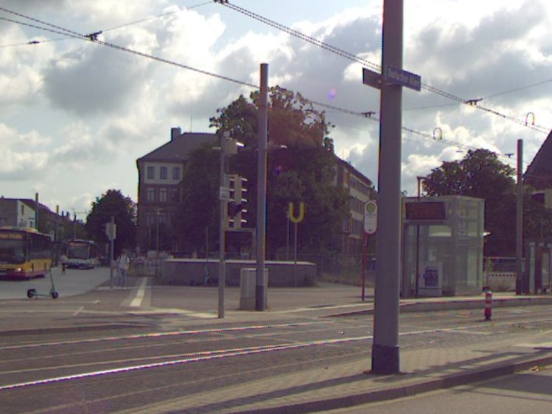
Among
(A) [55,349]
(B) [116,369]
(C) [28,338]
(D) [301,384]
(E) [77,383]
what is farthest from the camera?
(C) [28,338]

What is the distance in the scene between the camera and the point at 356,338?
16.1 meters

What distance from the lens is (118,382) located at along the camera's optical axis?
31.8ft

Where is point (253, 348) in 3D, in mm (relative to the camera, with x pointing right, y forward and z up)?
(-388, 13637, -2262)

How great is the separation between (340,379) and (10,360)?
4624 mm

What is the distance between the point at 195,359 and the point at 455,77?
5.33m

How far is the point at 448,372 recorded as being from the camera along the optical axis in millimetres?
10187

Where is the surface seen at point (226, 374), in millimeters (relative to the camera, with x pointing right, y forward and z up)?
(-668, 10789, -2114)

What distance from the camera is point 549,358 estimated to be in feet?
41.6

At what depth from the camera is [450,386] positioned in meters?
9.68

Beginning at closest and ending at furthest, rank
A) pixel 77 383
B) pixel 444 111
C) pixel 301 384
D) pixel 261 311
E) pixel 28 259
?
1. pixel 301 384
2. pixel 77 383
3. pixel 444 111
4. pixel 261 311
5. pixel 28 259

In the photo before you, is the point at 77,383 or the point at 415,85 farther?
the point at 415,85

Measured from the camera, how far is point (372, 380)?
30.9 feet

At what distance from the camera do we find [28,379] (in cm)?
982

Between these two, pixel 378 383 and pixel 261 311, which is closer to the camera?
pixel 378 383

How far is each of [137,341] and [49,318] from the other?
3021 millimetres

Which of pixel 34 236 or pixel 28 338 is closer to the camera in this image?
pixel 28 338

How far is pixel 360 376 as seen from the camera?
31.9 feet

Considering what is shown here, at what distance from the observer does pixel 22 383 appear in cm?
931

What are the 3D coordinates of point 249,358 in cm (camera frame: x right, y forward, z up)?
(-41, 1220, -218)

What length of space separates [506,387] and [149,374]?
171 inches

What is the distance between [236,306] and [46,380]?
13267mm

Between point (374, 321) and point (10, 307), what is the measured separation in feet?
29.0
